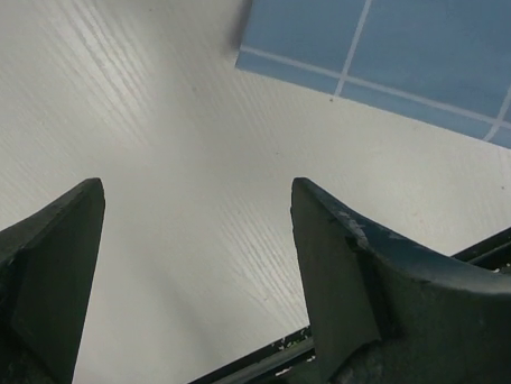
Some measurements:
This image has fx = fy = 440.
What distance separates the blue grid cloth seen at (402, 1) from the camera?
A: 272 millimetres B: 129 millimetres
A
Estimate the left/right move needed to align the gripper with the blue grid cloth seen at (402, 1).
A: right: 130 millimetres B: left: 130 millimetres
A
